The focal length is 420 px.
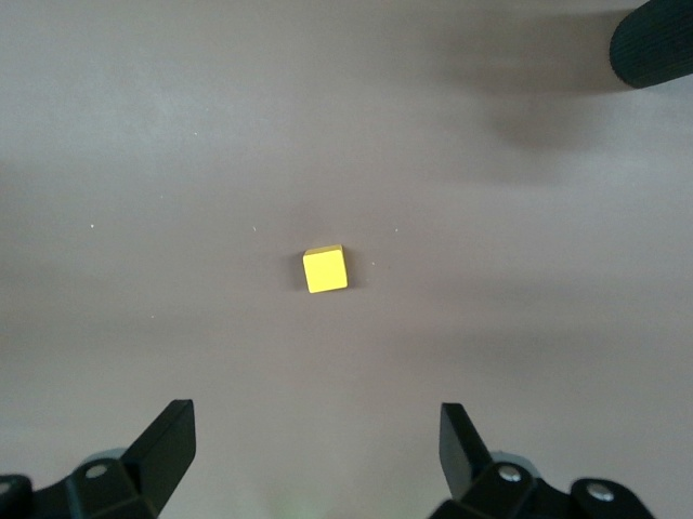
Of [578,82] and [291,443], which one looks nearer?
[578,82]

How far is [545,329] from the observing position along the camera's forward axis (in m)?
0.598

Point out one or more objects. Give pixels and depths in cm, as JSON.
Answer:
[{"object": "yellow cube", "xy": [325, 267], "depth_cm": 53.0}]

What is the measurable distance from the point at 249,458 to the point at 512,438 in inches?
15.85

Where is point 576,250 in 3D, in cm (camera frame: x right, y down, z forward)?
(31.4, -1.5, 57.5)

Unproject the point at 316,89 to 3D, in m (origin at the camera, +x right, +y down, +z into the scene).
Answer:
(-0.041, -0.219, 0.532)

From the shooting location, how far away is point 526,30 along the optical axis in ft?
1.702

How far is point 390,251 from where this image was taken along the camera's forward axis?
575 mm

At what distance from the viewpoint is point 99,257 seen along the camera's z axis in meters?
0.574

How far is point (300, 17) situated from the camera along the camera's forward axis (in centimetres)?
51.5

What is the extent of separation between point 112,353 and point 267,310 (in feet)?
0.780

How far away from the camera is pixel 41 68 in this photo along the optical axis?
1.721ft

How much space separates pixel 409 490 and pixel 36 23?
823mm

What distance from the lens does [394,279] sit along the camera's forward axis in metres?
0.582

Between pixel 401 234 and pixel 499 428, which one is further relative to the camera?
pixel 499 428

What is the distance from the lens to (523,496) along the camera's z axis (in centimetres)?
9.6

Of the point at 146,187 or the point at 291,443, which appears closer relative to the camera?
the point at 146,187

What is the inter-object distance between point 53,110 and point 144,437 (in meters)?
0.577
